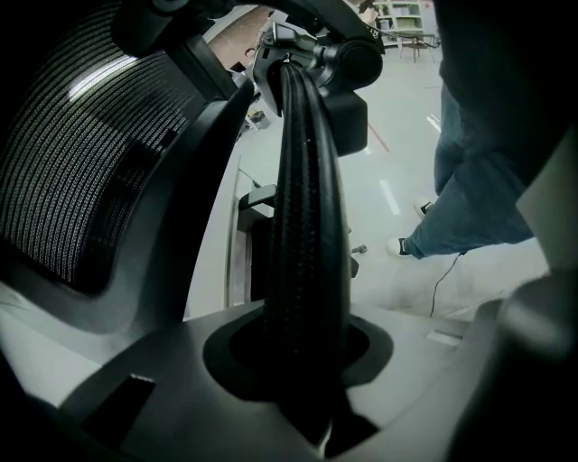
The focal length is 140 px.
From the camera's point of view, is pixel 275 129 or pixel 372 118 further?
pixel 275 129

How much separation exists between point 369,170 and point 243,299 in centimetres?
150.5

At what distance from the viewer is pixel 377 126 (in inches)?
44.93

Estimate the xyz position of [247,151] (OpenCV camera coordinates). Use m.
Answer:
(-0.788, -1.485, 2.251)

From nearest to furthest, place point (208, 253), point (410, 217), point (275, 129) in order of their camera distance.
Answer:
1. point (208, 253)
2. point (410, 217)
3. point (275, 129)

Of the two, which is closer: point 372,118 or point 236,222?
point 236,222

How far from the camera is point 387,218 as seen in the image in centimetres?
88.5

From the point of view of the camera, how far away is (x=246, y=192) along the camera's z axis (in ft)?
2.570

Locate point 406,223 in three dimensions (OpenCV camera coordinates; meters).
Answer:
(0.843, -0.058, 0.807)

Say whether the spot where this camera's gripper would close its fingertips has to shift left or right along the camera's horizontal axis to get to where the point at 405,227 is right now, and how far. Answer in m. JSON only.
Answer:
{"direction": "right", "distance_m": 0.821}

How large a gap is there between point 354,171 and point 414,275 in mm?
976

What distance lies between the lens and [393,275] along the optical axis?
2.499ft

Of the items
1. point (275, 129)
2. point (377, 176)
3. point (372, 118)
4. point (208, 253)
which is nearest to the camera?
point (208, 253)

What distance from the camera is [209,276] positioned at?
0.586 meters

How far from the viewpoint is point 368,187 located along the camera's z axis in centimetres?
102.5

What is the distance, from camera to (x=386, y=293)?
2.447 ft

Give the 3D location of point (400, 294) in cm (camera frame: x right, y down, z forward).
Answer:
(72.2, 41.4, 69.9)

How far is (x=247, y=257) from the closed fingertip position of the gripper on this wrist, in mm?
999

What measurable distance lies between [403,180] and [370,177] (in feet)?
0.905

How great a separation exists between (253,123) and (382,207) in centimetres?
262.5

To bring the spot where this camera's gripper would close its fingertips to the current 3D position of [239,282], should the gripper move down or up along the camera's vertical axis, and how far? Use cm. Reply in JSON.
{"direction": "down", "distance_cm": 33.0}

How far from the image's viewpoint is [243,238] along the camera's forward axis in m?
1.060

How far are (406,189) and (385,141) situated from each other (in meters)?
0.600

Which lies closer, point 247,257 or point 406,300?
point 406,300

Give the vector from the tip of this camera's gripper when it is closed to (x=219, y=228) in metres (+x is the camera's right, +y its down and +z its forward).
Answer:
(-0.368, -0.067, 0.540)

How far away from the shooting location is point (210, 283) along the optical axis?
56.9cm

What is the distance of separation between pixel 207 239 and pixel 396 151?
1.681 meters
